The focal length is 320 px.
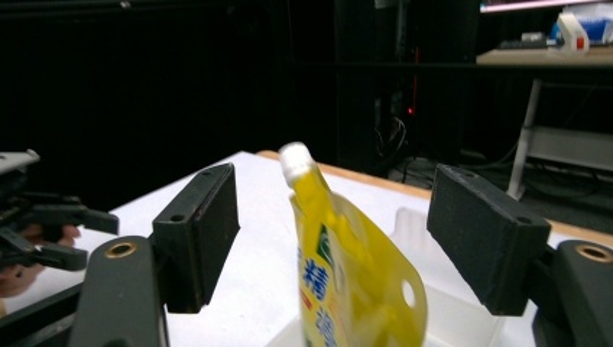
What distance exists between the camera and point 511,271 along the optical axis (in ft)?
0.232

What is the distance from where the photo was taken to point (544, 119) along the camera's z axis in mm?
1744

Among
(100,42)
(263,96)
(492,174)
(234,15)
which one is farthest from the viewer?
(492,174)

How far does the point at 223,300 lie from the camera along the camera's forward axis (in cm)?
37.4

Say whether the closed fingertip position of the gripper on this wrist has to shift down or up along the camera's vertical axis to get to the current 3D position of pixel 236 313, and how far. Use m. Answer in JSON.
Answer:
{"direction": "down", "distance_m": 0.152}

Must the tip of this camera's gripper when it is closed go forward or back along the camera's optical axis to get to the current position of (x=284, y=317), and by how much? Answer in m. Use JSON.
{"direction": "forward", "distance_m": 0.230}

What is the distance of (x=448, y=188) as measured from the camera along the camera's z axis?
9.2 centimetres

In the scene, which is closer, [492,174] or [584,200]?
[584,200]

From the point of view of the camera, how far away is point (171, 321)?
35.5cm

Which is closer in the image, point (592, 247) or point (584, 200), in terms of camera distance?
point (592, 247)

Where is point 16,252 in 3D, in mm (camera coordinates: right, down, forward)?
(-275, 75, 297)

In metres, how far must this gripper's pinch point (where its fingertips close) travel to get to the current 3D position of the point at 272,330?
0.272

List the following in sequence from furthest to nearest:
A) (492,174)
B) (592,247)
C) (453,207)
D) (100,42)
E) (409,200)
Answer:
(492,174) > (100,42) > (409,200) > (453,207) > (592,247)

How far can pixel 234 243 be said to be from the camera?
467 mm

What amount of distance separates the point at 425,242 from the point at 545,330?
277mm

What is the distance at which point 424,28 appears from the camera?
1.784 m

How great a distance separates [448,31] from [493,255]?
1832 millimetres

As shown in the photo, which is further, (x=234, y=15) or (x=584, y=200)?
(x=584, y=200)

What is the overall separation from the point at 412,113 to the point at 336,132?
2.066 ft

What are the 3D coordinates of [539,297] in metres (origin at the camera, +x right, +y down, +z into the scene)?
(0.051, 0.027, 0.067)

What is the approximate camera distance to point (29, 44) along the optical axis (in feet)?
2.643

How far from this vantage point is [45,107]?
860mm

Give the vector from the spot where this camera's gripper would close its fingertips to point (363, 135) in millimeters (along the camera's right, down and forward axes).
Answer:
(303, -212, 1592)

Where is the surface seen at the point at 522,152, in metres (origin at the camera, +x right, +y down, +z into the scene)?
(1.020, -0.097, 1.470)

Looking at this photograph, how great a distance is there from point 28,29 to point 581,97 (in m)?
2.308

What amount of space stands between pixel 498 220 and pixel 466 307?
0.734ft

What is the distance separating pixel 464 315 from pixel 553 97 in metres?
1.946
